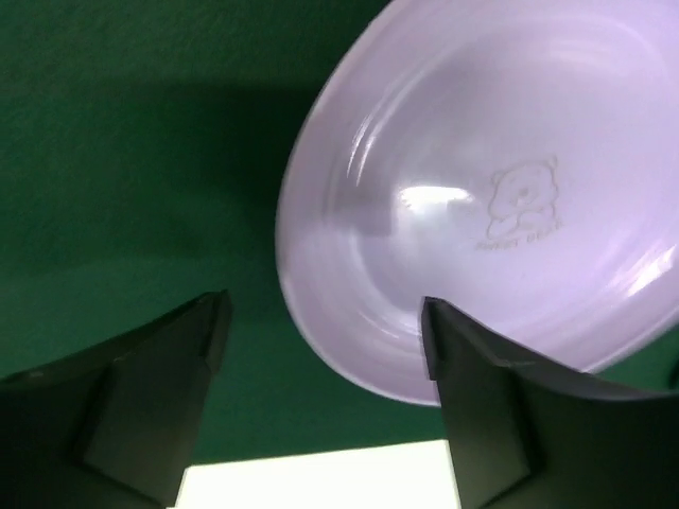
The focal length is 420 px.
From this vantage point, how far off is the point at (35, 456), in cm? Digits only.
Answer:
6.1
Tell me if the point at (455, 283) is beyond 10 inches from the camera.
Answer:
no
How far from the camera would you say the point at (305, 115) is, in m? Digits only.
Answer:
0.136
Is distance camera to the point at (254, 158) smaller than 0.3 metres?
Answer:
yes
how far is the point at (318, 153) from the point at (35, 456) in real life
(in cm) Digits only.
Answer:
10.3
